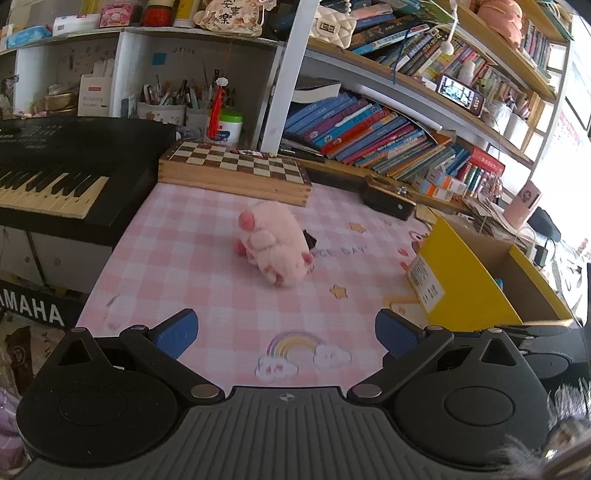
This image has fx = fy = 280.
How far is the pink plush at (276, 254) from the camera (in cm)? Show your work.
Actual size ≈ 10.1 cm
Edges: (251, 206), (292, 284)
Size in the image = sqrt((292 - 251)^2 + (284 - 206)^2) = 88 px
Distance = focal length * actual size / size in the image = 280 * 10.1 / 88 = 32.1 cm
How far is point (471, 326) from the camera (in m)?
0.266
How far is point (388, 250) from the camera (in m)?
0.480
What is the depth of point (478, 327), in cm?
25.5
